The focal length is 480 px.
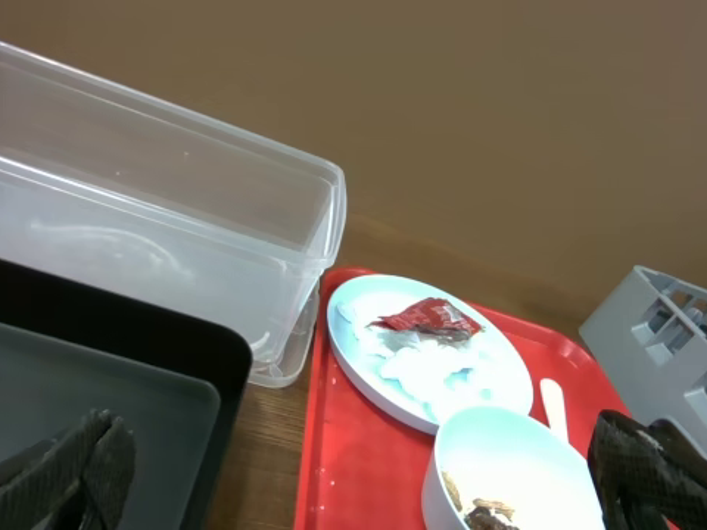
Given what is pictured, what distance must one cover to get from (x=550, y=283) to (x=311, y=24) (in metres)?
0.460

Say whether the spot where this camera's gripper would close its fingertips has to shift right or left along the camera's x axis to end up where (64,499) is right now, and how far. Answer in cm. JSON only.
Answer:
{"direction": "left", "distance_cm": 4.7}

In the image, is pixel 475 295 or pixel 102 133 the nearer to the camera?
pixel 102 133

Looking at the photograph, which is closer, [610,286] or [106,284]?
[106,284]

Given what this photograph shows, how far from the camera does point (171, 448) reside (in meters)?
0.264

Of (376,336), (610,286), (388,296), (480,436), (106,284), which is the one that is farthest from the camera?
(610,286)

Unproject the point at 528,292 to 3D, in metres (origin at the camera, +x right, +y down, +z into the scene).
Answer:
(0.228, 0.036, 0.619)

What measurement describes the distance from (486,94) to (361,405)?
39.5 cm

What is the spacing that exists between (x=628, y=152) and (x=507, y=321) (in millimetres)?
280

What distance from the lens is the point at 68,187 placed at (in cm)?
25.3

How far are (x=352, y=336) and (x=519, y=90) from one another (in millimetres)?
363

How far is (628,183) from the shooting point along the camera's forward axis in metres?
0.603

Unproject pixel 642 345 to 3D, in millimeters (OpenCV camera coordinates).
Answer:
(294, 82, 477)

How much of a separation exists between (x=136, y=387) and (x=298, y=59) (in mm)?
399

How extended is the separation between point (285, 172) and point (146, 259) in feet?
0.453

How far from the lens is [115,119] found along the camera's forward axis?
0.410 m

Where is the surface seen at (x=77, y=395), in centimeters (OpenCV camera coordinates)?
(-15.5, 7.3, 26.9)

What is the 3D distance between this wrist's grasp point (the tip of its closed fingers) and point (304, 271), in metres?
0.192

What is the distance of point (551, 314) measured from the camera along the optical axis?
23.17 inches

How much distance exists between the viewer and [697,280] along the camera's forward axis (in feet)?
2.213

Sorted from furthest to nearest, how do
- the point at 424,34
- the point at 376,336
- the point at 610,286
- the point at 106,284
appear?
the point at 610,286
the point at 424,34
the point at 376,336
the point at 106,284

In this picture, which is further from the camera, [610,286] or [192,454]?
[610,286]

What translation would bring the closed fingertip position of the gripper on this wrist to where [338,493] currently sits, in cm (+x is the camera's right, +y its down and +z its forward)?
(-1.0, 10.0, 18.2)

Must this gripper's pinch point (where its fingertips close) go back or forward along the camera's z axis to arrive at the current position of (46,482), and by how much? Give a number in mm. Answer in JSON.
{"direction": "back", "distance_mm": 23}

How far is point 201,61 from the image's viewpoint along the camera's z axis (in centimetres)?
53.9

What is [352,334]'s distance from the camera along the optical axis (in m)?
0.387

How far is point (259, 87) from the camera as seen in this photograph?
0.553 m
